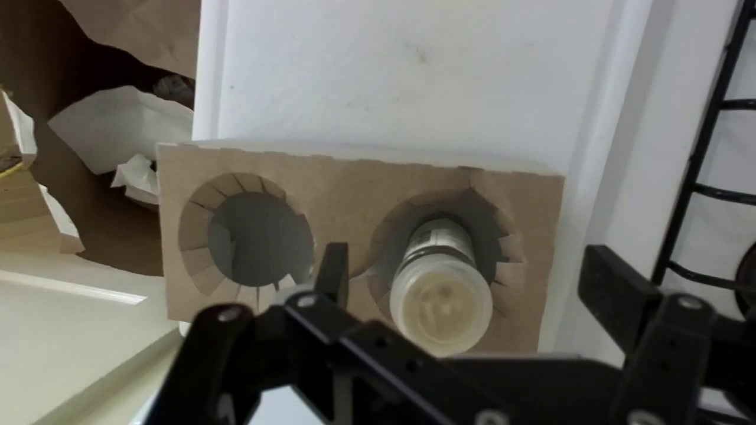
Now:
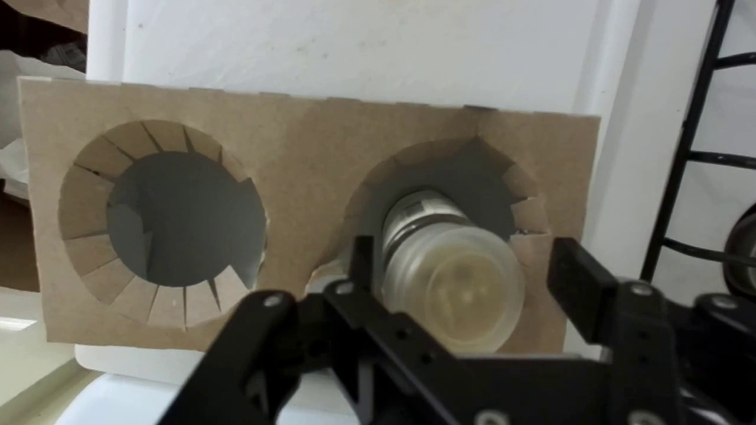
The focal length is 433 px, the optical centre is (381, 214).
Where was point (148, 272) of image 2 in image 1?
[233, 273]
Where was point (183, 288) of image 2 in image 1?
[257, 288]
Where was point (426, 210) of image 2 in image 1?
[430, 240]
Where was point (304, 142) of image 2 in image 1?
[341, 190]
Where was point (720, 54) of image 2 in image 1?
[726, 97]
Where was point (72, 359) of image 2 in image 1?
[172, 331]
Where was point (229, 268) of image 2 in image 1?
[288, 275]
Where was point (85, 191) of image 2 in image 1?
[195, 218]
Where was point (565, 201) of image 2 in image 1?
[537, 239]
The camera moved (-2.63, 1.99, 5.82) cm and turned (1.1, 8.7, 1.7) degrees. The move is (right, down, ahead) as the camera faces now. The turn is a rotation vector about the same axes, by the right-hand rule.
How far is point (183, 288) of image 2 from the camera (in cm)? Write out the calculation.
Same point in image 1: (257, 288)
Lens distortion: small
Without the rotation = (257, 288) rotated by (-1.1, -8.7, -1.7) degrees = (184, 306)
Shift in y = 306 - 288 = 18 px
Pixels from centre = 306 - 214 = 92 px
Depth = (focal length * move down - pixels from centre * move ahead) / shift = (433 * 1.99 - 92 * 5.82) / 18 = (861.67 - 535.44) / 18 = 326.23 / 18 = 18.1 cm
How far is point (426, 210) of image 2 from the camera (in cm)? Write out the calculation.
Same point in image 1: (430, 240)
Lens distortion: small
Without the rotation = (430, 240) rotated by (-1.1, -8.7, -1.7) degrees = (365, 248)
Shift in x = 365 - 426 = -61 px
Pixels from centre = 365 - 381 = -16 px
Depth = (focal length * move right - pixels from centre * move ahead) / shift = (433 * (-2.63) - (-16) * 5.82) / (-61) = (-1138.79 - (-93.12)) / (-61) = -1045.67 / (-61) = 17.1 cm
